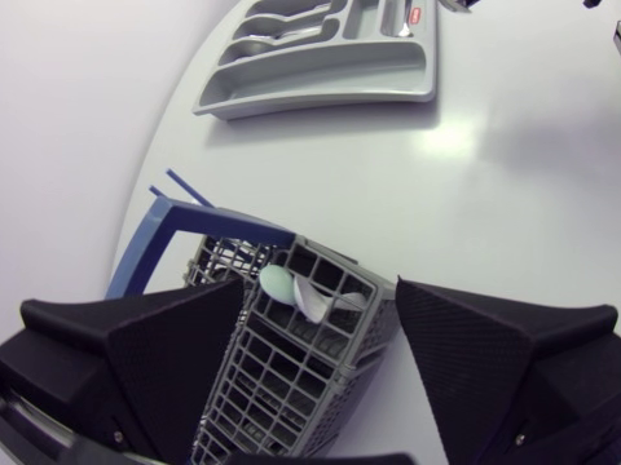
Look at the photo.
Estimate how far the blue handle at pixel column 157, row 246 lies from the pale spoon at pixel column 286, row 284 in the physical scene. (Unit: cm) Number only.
6.9
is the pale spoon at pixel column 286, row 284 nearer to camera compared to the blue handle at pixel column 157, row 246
no
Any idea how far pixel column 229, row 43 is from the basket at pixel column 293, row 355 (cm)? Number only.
50.0
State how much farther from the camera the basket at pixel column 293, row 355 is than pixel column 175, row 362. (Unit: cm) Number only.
10.3
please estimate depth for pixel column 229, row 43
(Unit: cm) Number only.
42.6
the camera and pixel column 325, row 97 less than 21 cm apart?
no
